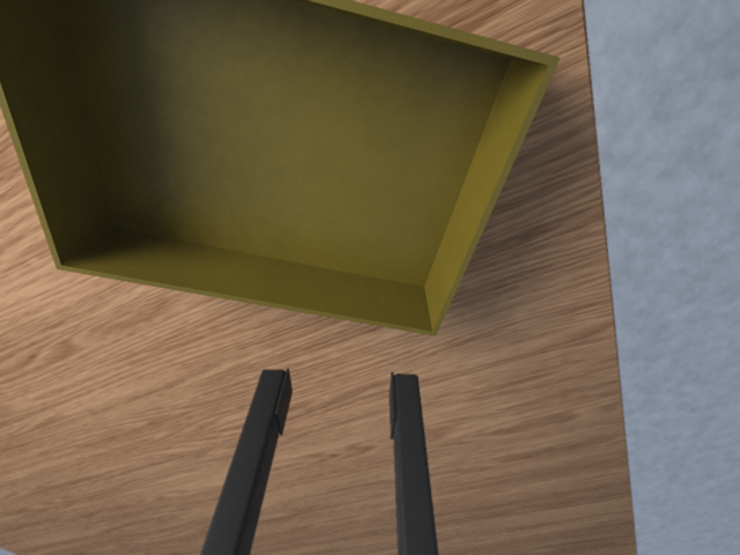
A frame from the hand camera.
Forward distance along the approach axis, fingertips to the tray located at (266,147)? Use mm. The tray located at (266,147): 98 mm.
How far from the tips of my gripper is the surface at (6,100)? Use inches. About 6.6 in straight-line.
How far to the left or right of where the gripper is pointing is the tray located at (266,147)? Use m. 0.044 m left, approximately.
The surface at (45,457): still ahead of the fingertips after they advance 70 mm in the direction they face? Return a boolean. True
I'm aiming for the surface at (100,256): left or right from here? left
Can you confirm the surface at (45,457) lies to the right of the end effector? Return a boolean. False
